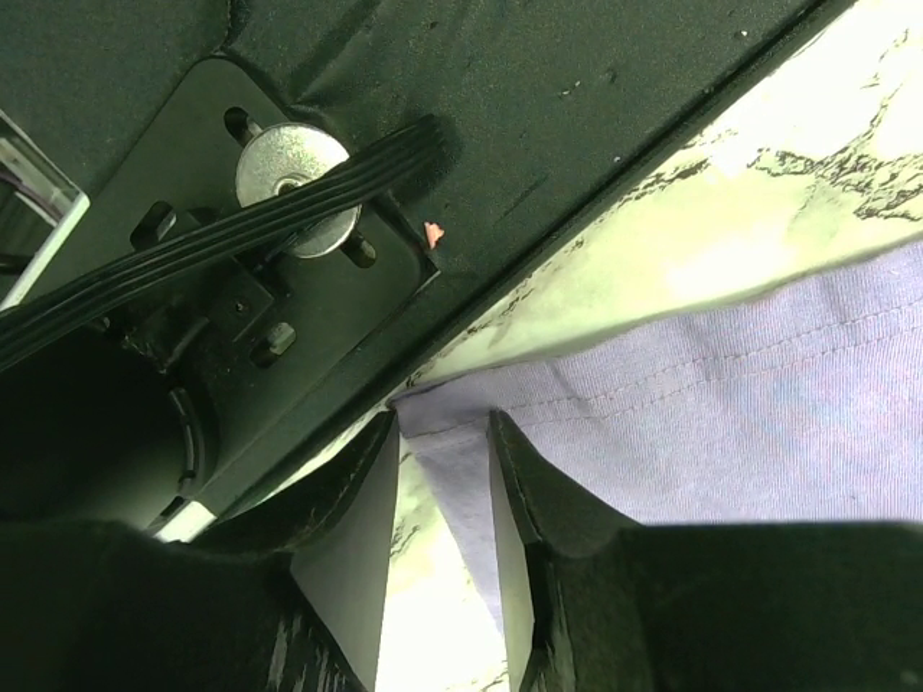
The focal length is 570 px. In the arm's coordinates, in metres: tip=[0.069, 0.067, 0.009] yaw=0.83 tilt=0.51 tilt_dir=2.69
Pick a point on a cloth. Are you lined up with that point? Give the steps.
Cloth: at (773, 407)
Spot straight below the gripper: (446, 413)
Offset right in the image ≈ 0.082 m
Offset up in the image ≈ 0.008 m
Image right, in the arm's axes = (cos(yaw), sin(yaw)) = (cos(0.83), sin(0.83)) = (0.675, 0.738)
Image up, in the arm's axes = (-sin(yaw), cos(yaw)) = (-0.738, 0.675)
Move = offset right · image right + offset up · image up = 0.082 · (0.675, 0.738) + 0.008 · (-0.738, 0.675) = (0.049, 0.066) m
New position = tip + move = (0.069, 0.067) + (0.049, 0.066) = (0.118, 0.133) m
Length of the move = √(0.049² + 0.066²) = 0.082 m
Lined up (within 0.02 m)? 0.082 ≥ 0.02, so no
